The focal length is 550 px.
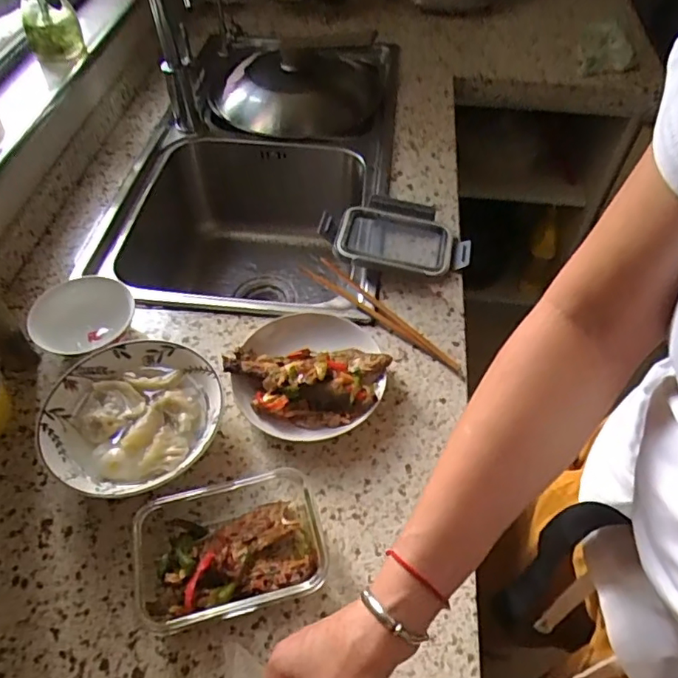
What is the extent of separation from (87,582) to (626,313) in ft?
1.594

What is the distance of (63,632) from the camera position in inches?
18.24

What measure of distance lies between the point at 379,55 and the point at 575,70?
1.282 ft

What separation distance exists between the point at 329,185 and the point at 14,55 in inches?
20.34

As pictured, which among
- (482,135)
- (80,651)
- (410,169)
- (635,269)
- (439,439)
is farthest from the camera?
(482,135)

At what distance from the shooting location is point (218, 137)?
0.933 metres

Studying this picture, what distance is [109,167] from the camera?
85.1 cm

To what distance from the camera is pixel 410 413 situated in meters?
0.597

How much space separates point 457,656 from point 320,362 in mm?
297

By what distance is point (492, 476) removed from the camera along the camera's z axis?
13.14 inches

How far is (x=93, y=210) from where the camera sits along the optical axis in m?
0.781

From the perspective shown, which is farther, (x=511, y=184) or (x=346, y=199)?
(x=511, y=184)

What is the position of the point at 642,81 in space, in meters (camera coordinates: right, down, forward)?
(0.596, -0.505, 1.072)

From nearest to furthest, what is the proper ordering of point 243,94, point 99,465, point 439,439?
1. point 99,465
2. point 439,439
3. point 243,94

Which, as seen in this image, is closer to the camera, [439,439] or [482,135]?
[439,439]

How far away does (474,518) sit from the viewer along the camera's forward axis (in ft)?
1.092

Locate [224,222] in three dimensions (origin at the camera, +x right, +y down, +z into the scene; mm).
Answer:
(-213, -217, 1018)

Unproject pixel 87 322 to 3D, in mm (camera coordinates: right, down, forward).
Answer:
(-298, -20, 647)

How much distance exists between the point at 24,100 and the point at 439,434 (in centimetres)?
78.7

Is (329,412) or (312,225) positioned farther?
(312,225)

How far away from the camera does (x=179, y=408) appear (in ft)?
1.819

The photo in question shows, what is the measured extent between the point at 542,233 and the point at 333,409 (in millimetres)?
1143

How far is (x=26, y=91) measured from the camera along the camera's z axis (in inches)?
32.41
